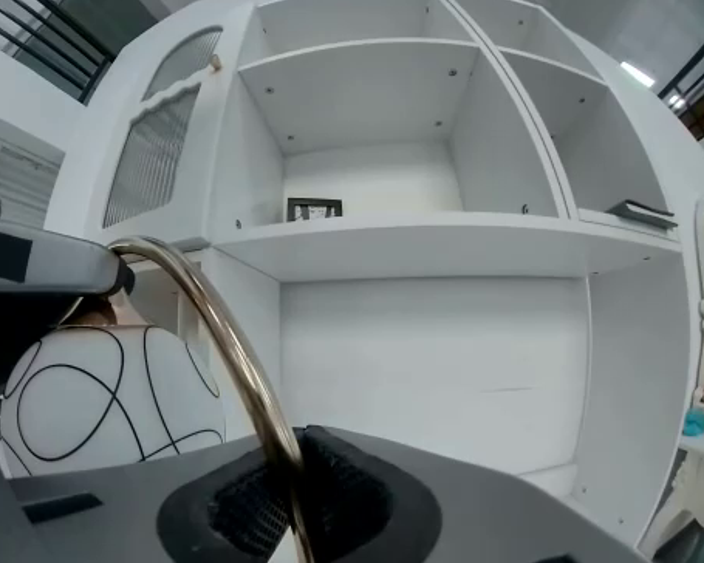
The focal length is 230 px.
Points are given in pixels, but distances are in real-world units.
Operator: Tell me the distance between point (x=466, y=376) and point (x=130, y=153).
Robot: They're about 735 mm apart.
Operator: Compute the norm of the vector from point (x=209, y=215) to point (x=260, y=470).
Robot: Close to 257 mm.
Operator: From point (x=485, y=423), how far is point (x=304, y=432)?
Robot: Somewhere around 471 mm.
